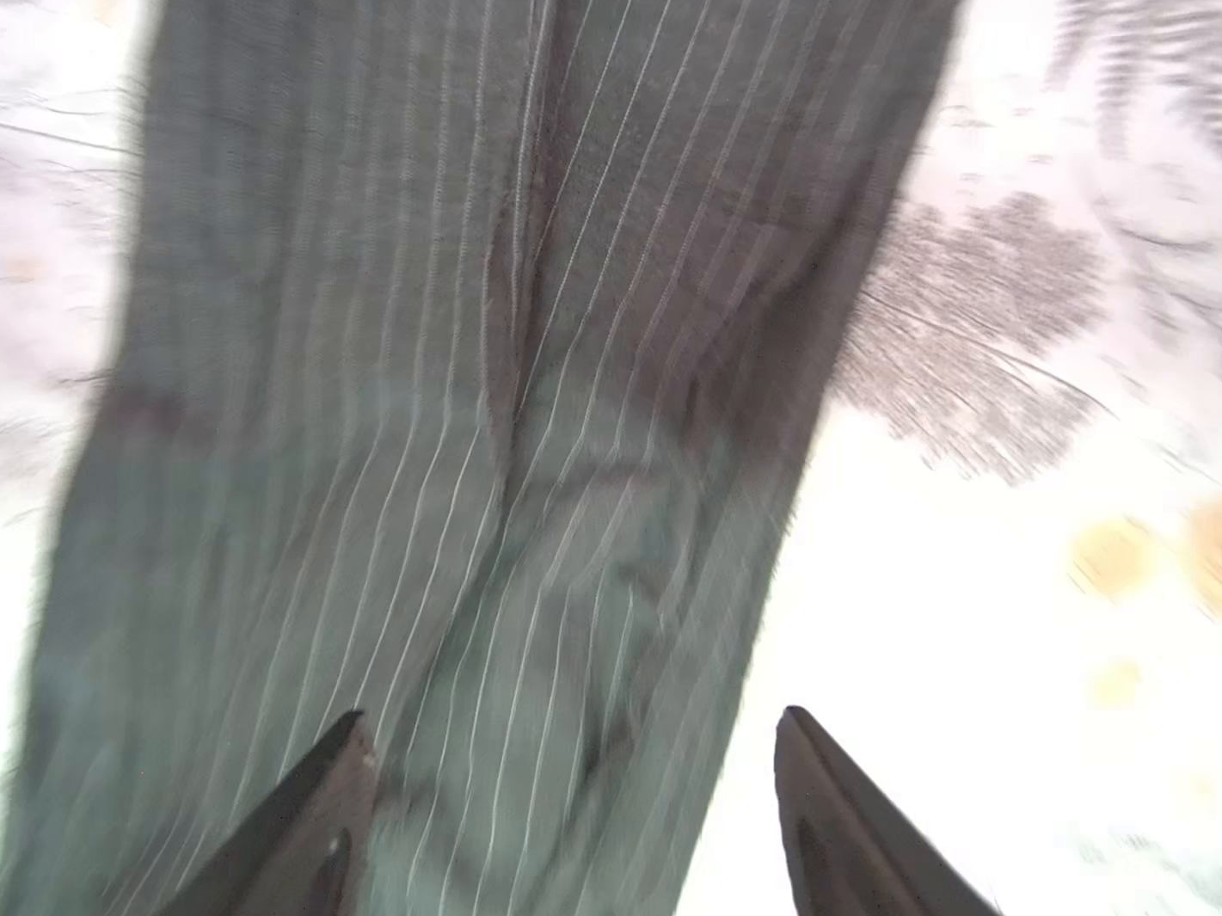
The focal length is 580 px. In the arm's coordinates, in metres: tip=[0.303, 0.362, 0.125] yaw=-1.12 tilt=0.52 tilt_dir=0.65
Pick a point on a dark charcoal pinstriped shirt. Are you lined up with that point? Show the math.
Dark charcoal pinstriped shirt: pixel (525, 150)
Going straight down, the gripper lands at: (606, 580)
Gap right in the image ≈ -0.027 m
Gap up in the image ≈ 0.142 m
Image right, in the arm's axes = (cos(yaw), sin(yaw)) = (cos(-1.12), sin(-1.12)) = (0.436, -0.900)
Image up, in the arm's axes = (-sin(yaw), cos(yaw)) = (0.900, 0.436)
Move = gap right × image right + gap up × image up = -0.027 × (0.436, -0.900) + 0.142 × (0.900, 0.436) = (0.116, 0.086) m
Goal = tip + move = (0.303, 0.362) + (0.116, 0.086) = (0.419, 0.448) m
Length of the move = √(0.116² + 0.086²) = 0.144 m
Lined up (within 0.02 m)? 0.144 ≥ 0.02, so no
